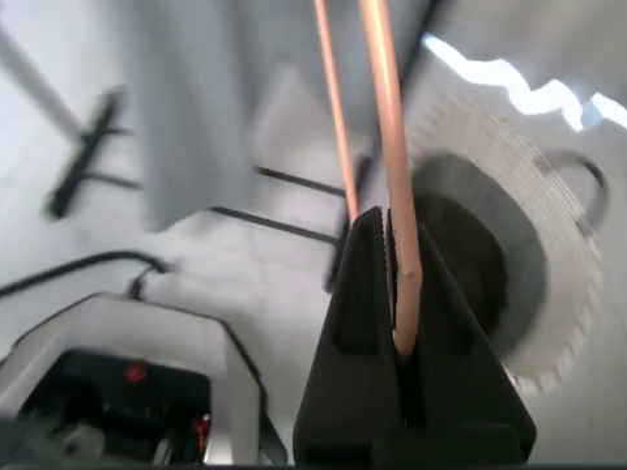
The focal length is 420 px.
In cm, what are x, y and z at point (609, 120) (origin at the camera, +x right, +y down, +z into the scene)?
(102.6, -39.7, 136.7)

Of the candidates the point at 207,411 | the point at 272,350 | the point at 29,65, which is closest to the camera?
the point at 207,411

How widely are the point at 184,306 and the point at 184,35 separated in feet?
2.37

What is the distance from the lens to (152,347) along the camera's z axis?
79.5 centimetres

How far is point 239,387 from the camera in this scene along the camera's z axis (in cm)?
77.9

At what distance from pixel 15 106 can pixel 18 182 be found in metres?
0.23

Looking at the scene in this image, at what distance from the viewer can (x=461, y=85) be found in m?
1.37

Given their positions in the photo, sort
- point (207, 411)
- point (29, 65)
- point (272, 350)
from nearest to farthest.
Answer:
point (207, 411) < point (272, 350) < point (29, 65)

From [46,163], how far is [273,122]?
1.987 ft

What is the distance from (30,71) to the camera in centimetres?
124.4

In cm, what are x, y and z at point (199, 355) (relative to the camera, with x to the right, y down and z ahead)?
(-20.7, 22.1, 79.4)

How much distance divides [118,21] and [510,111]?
126.7 centimetres

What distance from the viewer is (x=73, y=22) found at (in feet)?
4.28

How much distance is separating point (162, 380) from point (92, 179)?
633 mm

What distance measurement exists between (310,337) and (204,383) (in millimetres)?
342

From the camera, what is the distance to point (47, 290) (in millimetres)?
1059

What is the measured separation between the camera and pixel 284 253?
1129 millimetres

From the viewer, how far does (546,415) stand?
3.422 feet

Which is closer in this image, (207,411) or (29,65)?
(207,411)

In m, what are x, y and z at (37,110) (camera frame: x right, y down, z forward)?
(-0.748, -0.340, 1.207)

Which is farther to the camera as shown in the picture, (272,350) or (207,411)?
(272,350)

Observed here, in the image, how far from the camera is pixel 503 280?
97.2 cm

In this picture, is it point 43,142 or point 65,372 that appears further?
point 43,142
